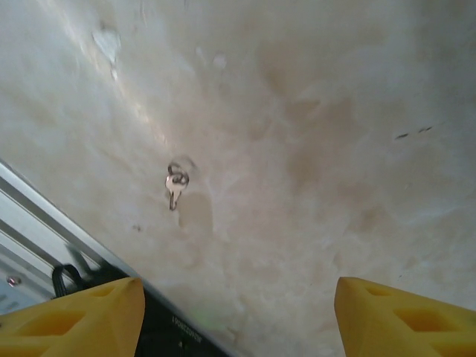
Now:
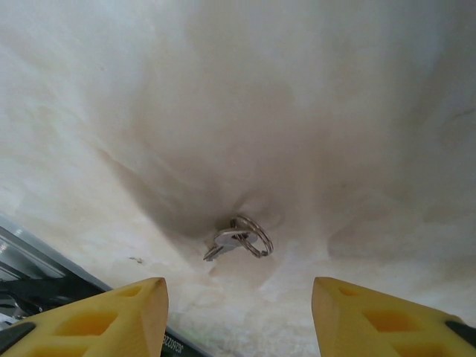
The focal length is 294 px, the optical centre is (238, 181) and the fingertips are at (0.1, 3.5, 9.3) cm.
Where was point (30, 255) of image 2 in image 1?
[73, 245]
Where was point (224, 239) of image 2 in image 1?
[169, 183]
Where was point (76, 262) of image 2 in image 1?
[105, 244]
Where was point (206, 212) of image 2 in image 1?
[157, 171]
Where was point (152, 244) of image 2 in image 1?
[141, 208]
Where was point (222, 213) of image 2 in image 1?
[163, 167]
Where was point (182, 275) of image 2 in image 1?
[166, 233]
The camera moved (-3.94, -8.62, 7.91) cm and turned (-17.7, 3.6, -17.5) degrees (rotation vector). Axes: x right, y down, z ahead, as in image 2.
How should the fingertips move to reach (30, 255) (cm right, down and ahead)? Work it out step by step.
Match in image 1: (73, 245)
Lens distortion: small
With the camera's turn undone = (73, 245) rotated by (17.7, -3.6, 17.5) degrees = (48, 97)
Shift in y = 97 - 255 = -158 px
Pixels from centre = 97 - 181 = -84 px
Depth = (focal length * move down - pixels from centre * move ahead) / shift = (294 * (-8.62) - (-84) * 7.91) / (-158) = (-2534.28 - (-664.44)) / (-158) = -1869.84 / (-158) = 11.8 cm
Right of the camera: about -8.5 cm
Down from the camera: about 3.0 cm
Offset = (right, down, depth) - fingertips = (-8.5, 3.0, 11.8) - (0.1, 3.5, 9.3) = (-8.6, -0.5, 2.5) cm
Between the fingers? no
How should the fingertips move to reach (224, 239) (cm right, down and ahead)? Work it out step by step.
Match in image 1: (169, 183)
Lens distortion: small
With the camera's turn undone = (169, 183) rotated by (17.7, -3.6, 17.5) degrees = (162, 64)
Shift in y = 64 - 239 = -175 px
Pixels from centre = 64 - 181 = -117 px
Depth = (focal length * move down - pixels from centre * move ahead) / shift = (294 * (-8.62) - (-117) * 7.91) / (-175) = (-2534.28 - (-925.47)) / (-175) = -1608.81 / (-175) = 9.2 cm
Right of the camera = (x - centre x) * depth / focal length = (224 - 238) * 9.2 / 294 = -0.4 cm
Down from the camera = (y - centre y) * depth / focal length = (239 - 181) * 9.2 / 294 = 1.8 cm
Offset = (right, down, depth) - fingertips = (-0.4, 1.8, 9.2) - (0.1, 3.5, 9.3) = (-0.5, -1.7, -0.1) cm
Between the fingers? maybe
